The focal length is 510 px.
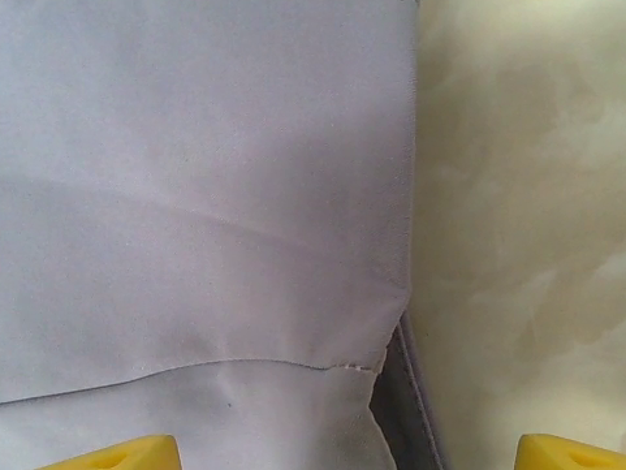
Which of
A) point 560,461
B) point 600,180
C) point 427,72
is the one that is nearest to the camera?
point 560,461

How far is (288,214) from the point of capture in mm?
142

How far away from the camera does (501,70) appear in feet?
0.411

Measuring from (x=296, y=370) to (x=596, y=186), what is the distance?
0.285 ft

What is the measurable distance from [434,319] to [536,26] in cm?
7.5

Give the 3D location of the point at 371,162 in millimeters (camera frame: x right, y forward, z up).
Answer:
(16, 136, 19)

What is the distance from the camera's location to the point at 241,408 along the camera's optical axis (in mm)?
144

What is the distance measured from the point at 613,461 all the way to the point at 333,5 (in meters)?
0.125

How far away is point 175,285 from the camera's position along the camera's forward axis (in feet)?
0.516

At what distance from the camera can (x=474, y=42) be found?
0.130 metres

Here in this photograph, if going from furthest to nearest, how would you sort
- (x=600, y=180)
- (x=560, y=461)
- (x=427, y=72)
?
(x=427, y=72) → (x=600, y=180) → (x=560, y=461)

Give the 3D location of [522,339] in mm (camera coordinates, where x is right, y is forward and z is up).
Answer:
(49, 115, -24)

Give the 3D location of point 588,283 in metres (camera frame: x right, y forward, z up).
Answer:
(0.061, 0.109, -0.011)

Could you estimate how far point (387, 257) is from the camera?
0.133m

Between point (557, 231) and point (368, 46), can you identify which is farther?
point (368, 46)

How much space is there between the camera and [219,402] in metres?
0.148

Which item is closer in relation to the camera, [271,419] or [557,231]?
[557,231]

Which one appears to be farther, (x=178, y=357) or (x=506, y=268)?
(x=178, y=357)

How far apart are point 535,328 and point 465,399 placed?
0.079 ft

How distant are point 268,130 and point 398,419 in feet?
0.279

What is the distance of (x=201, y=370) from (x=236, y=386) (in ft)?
0.043

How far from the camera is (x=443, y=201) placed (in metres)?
0.129

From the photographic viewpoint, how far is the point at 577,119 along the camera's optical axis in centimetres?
11.4
